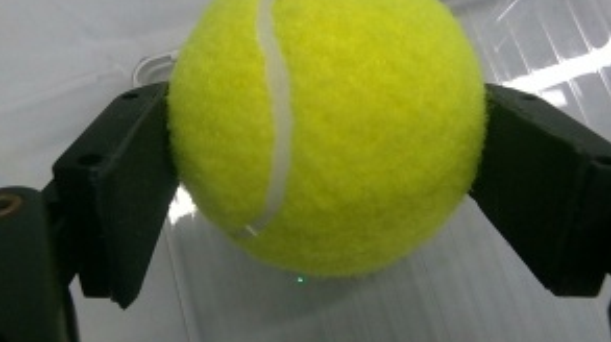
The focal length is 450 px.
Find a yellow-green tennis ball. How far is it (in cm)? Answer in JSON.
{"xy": [326, 94], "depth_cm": 7.9}
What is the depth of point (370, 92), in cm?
7.9
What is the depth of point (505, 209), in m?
0.095
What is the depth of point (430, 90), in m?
0.083
